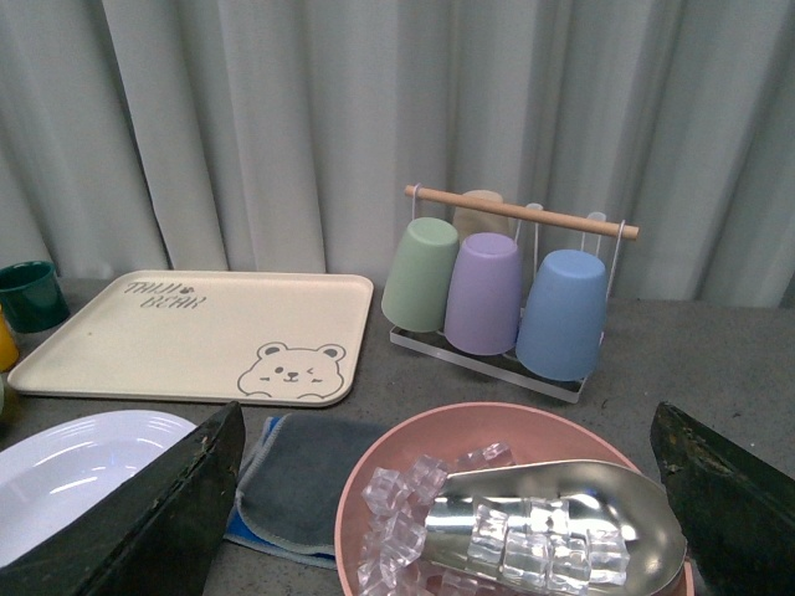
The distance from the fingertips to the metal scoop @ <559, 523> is 243mm.
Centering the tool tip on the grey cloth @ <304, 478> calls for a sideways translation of 87mm to the left.
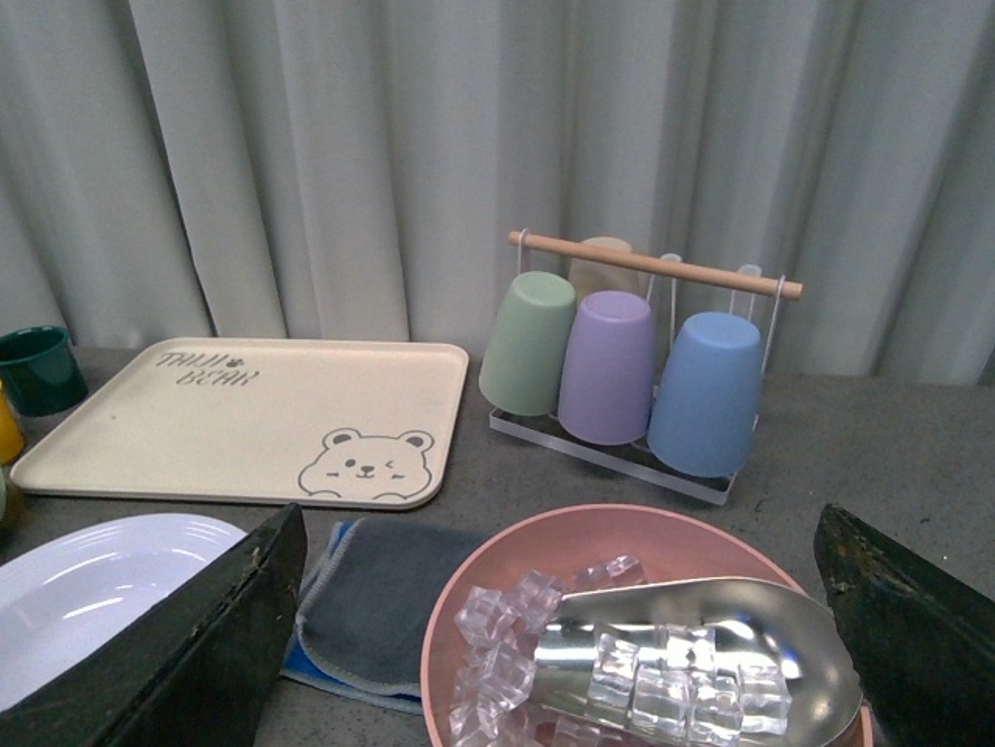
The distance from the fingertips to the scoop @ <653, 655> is 237mm.
